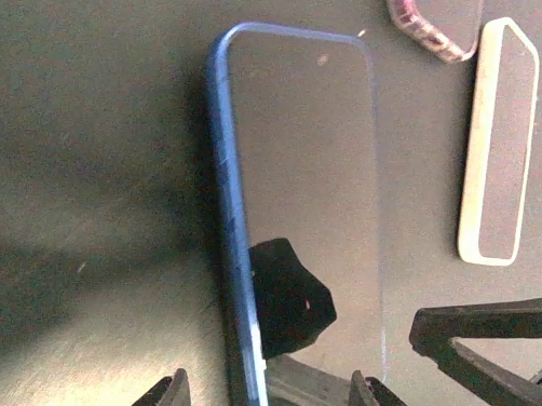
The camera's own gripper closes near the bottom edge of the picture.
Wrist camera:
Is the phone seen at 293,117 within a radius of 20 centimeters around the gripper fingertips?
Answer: yep
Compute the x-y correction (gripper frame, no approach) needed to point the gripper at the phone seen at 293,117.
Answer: 0.7 centimeters to the right, 5.2 centimeters up
